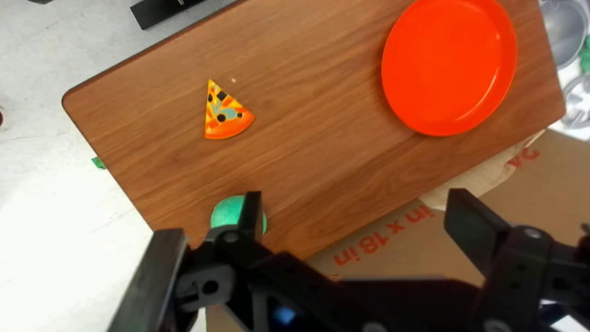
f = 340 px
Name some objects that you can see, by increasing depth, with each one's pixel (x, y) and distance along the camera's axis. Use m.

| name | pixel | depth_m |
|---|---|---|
| green ball | [227, 211] | 0.398 |
| toy pizza slice | [226, 117] | 0.404 |
| cardboard box | [547, 188] | 0.441 |
| red plate | [447, 65] | 0.454 |
| metal bowl | [566, 21] | 0.815 |

